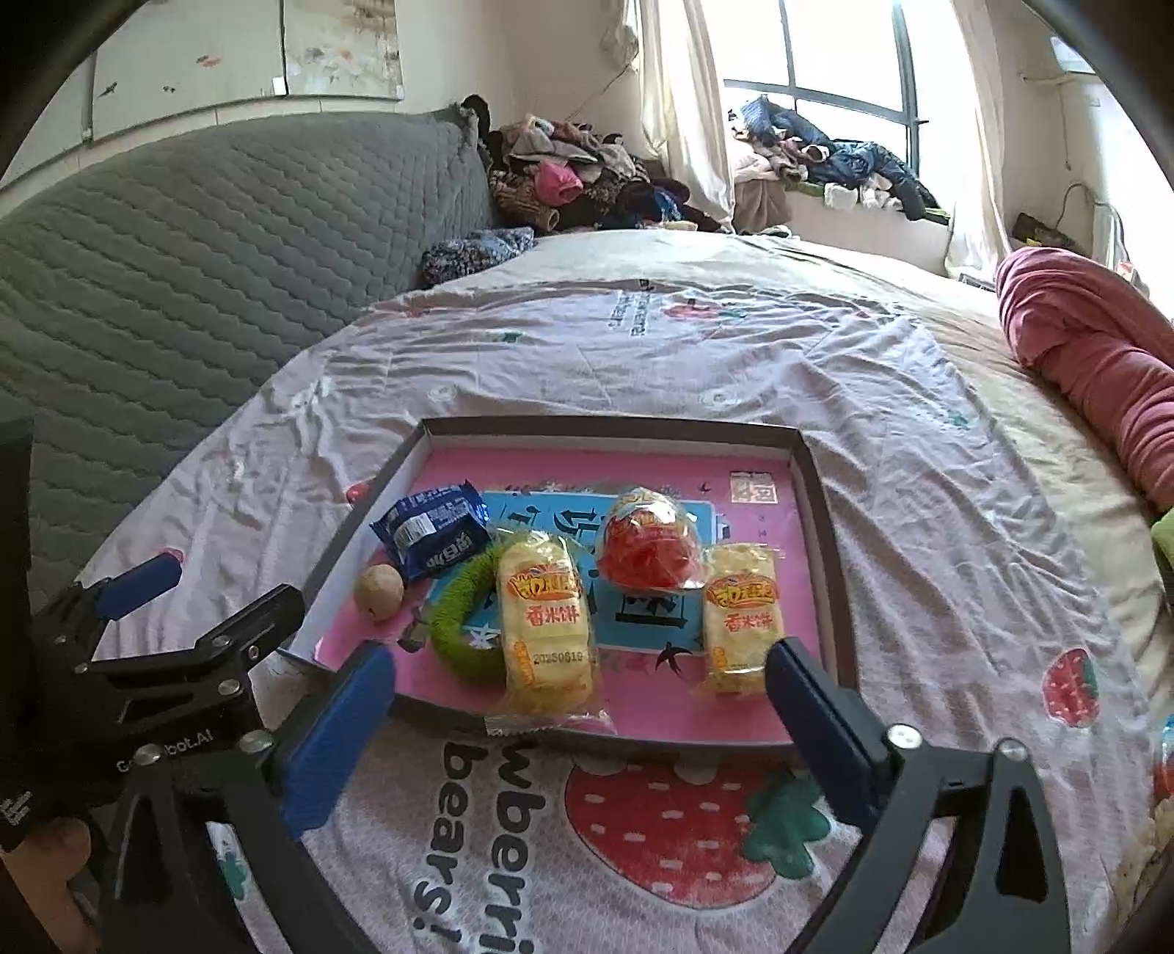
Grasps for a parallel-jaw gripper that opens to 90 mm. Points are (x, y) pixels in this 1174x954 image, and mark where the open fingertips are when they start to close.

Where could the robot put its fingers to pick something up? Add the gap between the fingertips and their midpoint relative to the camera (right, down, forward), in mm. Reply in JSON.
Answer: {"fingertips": [[348, 618], [423, 593]], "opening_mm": 53, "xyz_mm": [-119, 56, 249]}

